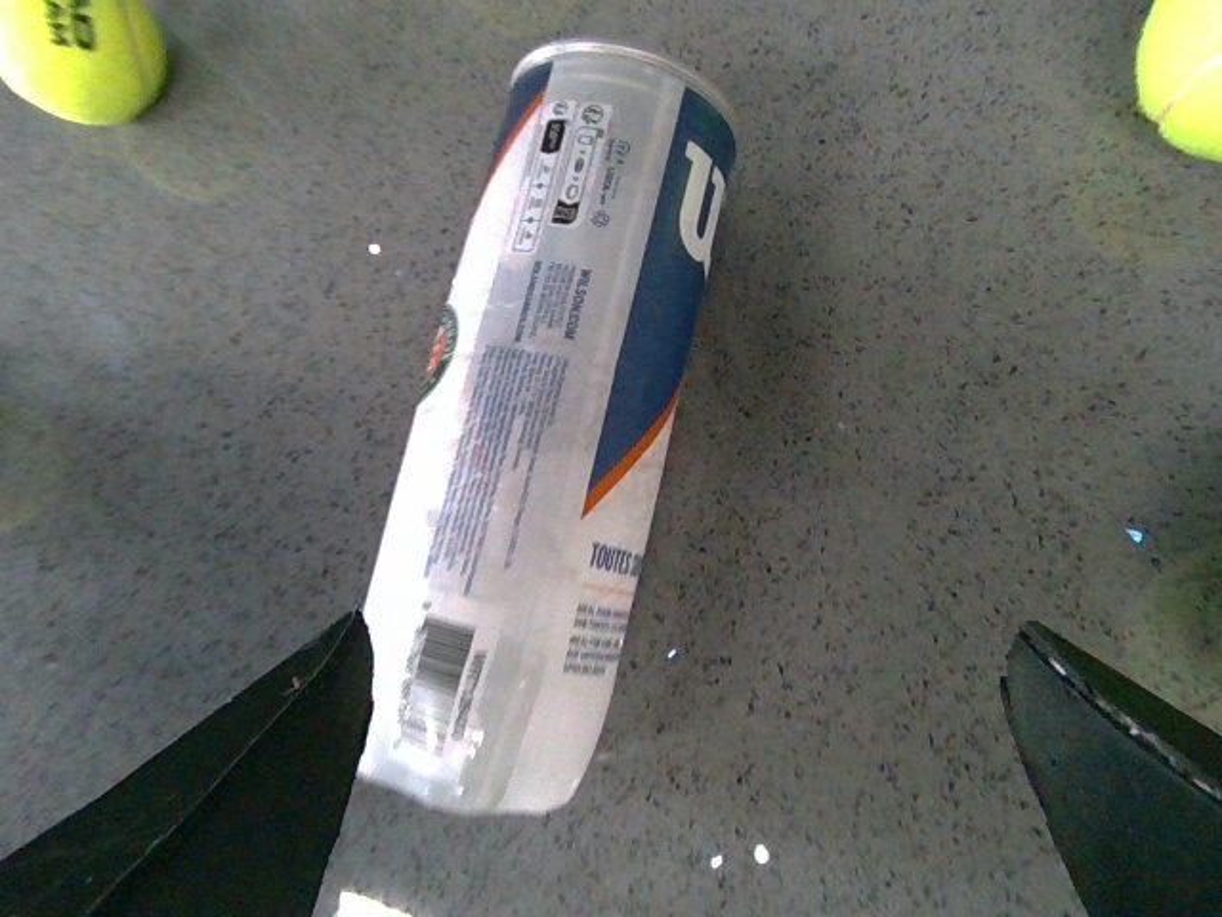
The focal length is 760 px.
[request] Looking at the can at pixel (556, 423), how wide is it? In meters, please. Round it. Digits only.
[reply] 0.07
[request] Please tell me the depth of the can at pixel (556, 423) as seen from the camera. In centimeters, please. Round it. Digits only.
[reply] 19
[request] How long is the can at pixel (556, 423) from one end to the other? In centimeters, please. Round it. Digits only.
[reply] 20
